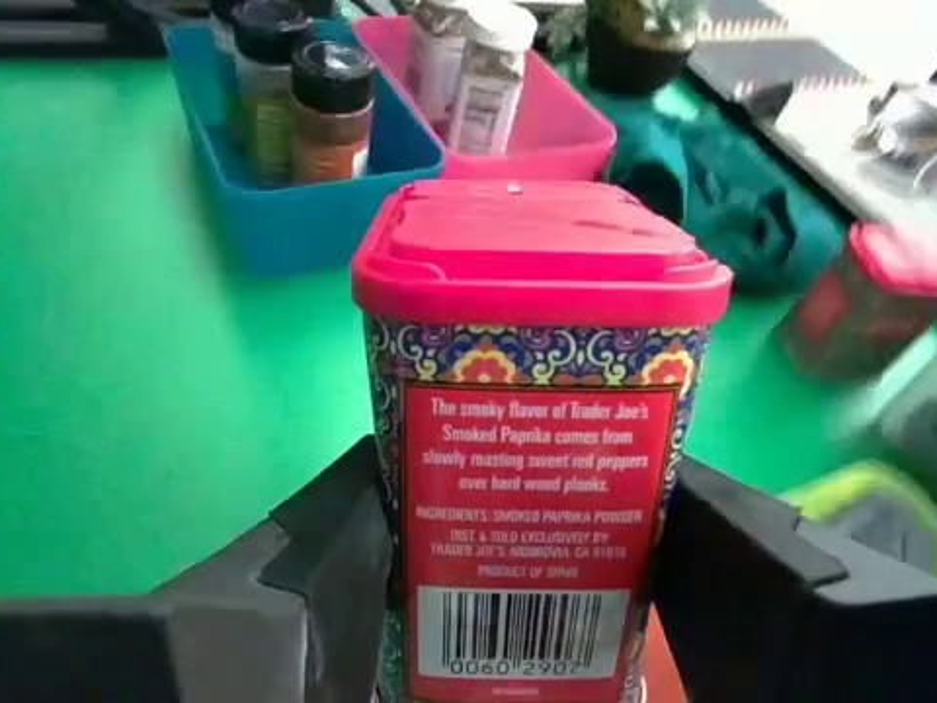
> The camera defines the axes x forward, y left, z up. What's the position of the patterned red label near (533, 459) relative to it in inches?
3.1, -0.4, -0.5
